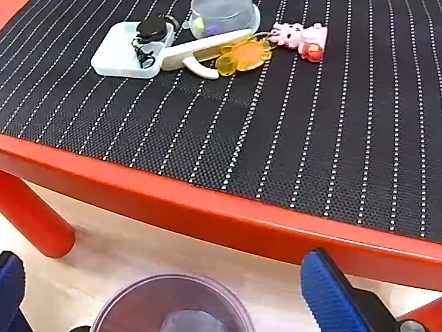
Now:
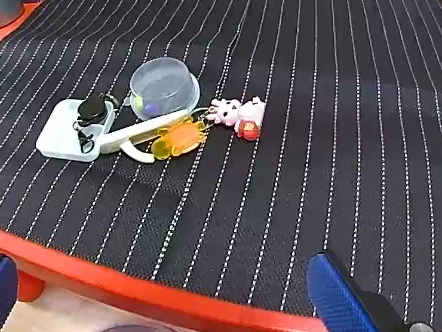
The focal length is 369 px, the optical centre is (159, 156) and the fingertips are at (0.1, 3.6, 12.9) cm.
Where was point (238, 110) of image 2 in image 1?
[301, 33]
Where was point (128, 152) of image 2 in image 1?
[191, 68]
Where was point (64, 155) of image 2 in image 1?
[121, 73]
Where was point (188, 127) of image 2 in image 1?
[252, 46]
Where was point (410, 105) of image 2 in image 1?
out of view
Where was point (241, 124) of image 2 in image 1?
[305, 45]
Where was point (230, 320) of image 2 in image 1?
[307, 233]
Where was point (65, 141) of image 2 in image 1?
[122, 58]
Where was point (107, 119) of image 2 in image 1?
[167, 39]
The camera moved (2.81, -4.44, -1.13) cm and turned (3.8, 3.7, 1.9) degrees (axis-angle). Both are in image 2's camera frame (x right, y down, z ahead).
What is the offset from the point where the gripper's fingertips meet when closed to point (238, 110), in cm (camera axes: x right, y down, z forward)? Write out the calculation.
Same point in image 1: (301, 33)
Lens distortion: too large to triangulate
Depth by eye ≈ 27.8 cm
Right of the camera ≈ 6.1 cm
Down from the camera ≈ -3.5 cm
From the fingertips = (right, down, depth) - fingertips = (6.1, -3.5, 27.8) - (0.1, 3.6, 12.9) = (6.0, -7.1, 14.9) cm
If I closed now, would that point be between the fingertips? no
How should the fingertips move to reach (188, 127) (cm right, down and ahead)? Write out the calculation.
Same point in image 1: (252, 46)
Lens distortion: too large to triangulate
Depth by eye ≈ 27.7 cm
Right of the camera = (x - centre x) * depth / focal length = (188 - 159) * 27.7 / 369 = 2.2 cm
Down from the camera = (y - centre y) * depth / focal length = (127 - 156) * 27.7 / 369 = -2.2 cm
From the fingertips = (right, down, depth) - fingertips = (2.2, -2.2, 27.7) - (0.1, 3.6, 12.9) = (2.1, -5.8, 14.8) cm
If I closed now, would that point be between the fingertips? no
